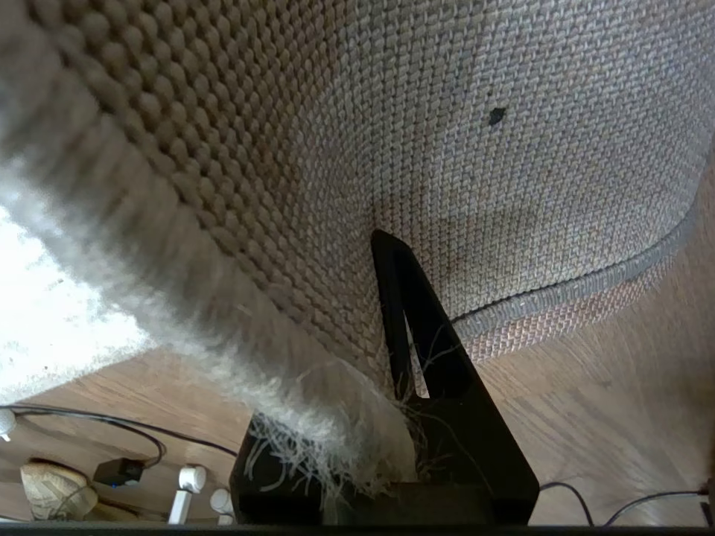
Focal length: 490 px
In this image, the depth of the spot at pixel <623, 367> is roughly 50.0 centimetres.
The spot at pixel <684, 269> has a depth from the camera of 38.4 centimetres.
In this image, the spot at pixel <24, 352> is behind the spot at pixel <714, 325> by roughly 9.9 centimetres.
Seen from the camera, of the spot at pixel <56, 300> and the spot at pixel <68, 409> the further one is the spot at pixel <68, 409>.
